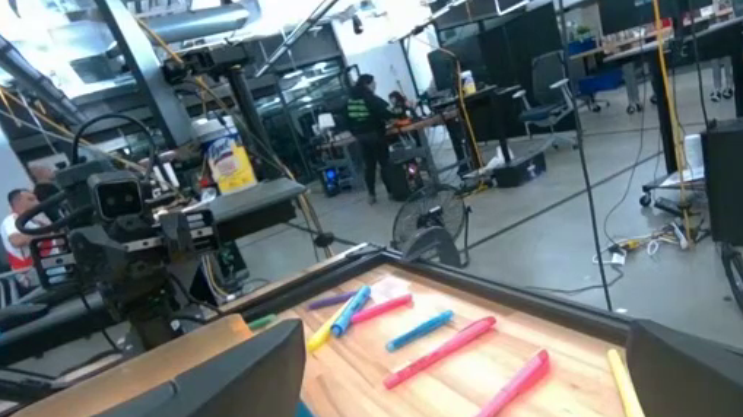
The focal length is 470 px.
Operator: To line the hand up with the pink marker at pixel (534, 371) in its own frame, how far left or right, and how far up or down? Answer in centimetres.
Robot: 8 right and 18 down
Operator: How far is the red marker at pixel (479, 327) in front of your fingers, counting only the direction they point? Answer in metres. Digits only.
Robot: 0.35
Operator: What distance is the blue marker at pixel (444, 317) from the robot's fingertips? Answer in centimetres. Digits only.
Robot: 44
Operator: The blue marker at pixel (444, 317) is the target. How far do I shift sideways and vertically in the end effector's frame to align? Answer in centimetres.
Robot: 1 right and 20 down
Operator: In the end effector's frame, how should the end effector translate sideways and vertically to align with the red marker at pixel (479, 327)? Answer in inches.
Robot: 2 right and 7 down
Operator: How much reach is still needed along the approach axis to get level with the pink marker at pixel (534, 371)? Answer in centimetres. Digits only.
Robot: 25
